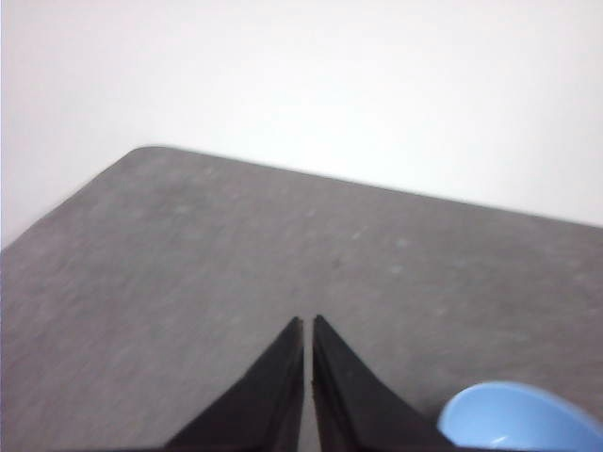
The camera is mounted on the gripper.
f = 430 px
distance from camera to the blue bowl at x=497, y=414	32.1 cm.
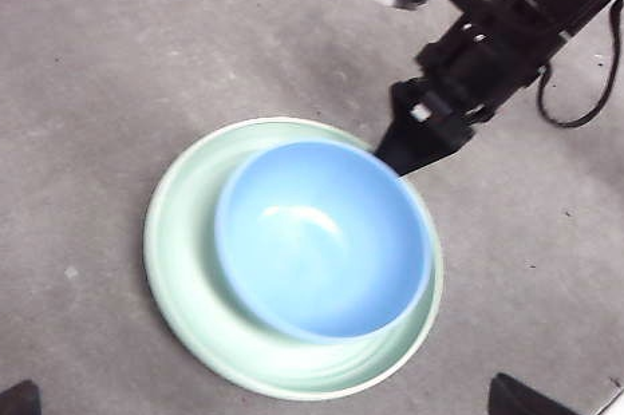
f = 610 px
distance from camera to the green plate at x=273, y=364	38.7 cm.
